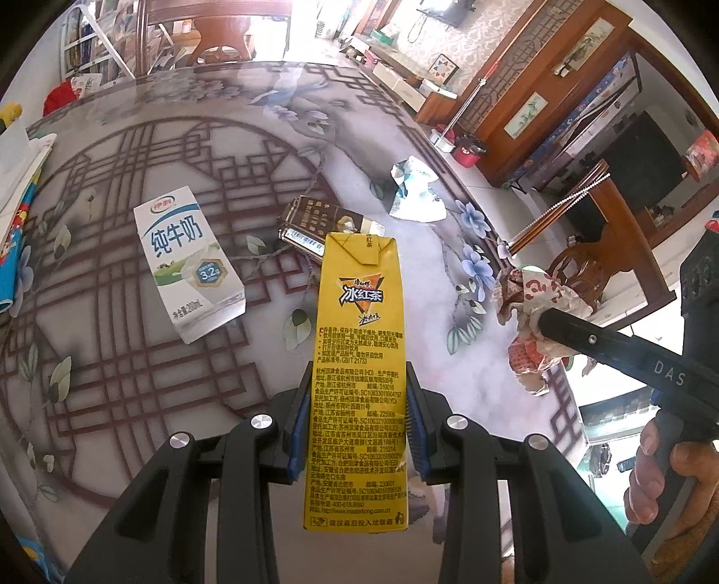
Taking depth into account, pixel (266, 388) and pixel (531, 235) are 744 millimetres apart.
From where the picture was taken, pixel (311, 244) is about 212 millimetres away.
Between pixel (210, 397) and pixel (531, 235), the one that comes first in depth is pixel (210, 397).
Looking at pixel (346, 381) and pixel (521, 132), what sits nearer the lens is pixel (346, 381).
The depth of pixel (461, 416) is 77 millimetres.
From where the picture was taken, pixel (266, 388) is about 175 millimetres away.
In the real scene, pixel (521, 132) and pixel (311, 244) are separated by 2362 millimetres, point to point.
